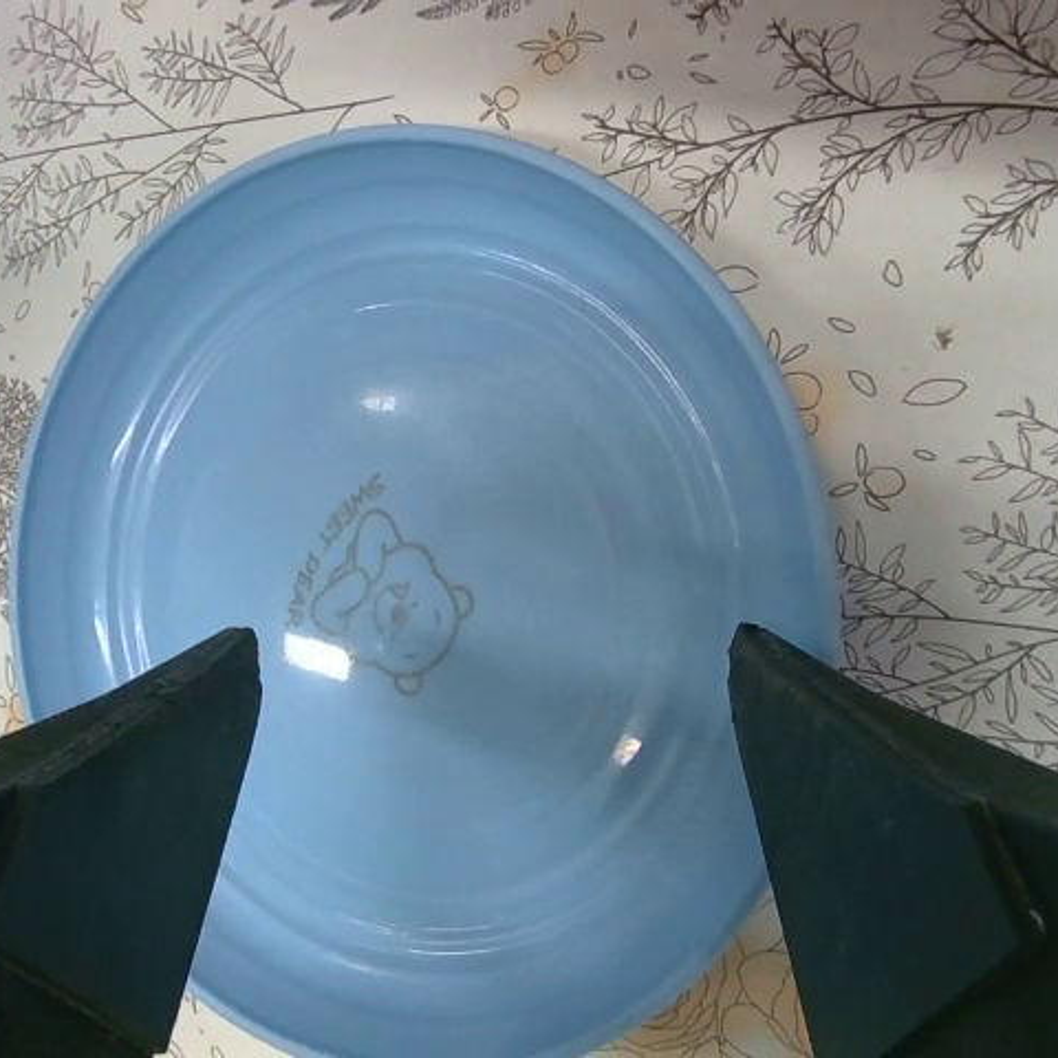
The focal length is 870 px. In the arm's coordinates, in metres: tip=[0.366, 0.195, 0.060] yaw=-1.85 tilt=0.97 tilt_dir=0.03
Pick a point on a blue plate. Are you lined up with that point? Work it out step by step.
Blue plate: pixel (415, 413)
Spot straight below the gripper: (577, 632)
Offset right in the image ≈ -0.038 m
Offset up in the image ≈ 0.049 m
Image right, in the arm's axes = (cos(yaw), sin(yaw)) = (cos(-1.85), sin(-1.85)) = (-0.276, -0.961)
Image up, in the arm's axes = (-sin(yaw), cos(yaw)) = (0.961, -0.276)
Move = offset right · image right + offset up · image up = -0.038 · (-0.276, -0.961) + 0.049 · (0.961, -0.276) = (0.058, 0.023) m
Goal = tip + move = (0.366, 0.195) + (0.058, 0.023) = (0.424, 0.218) m
Distance to move = √(0.058² + 0.023²) = 0.062 m
Lined up (within 0.02 m)? 0.062 ≥ 0.02, so no
